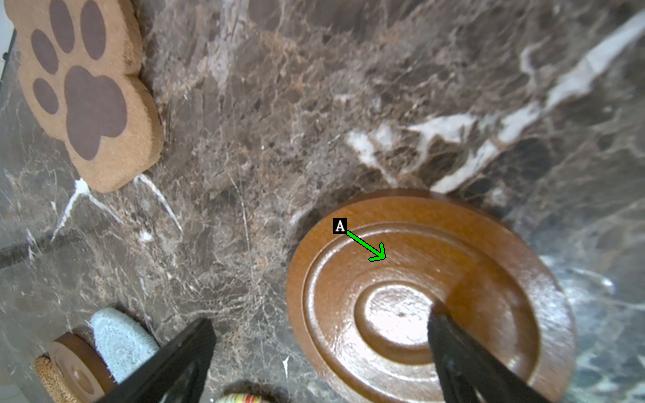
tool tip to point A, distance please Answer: Roughly 3.9 cm.
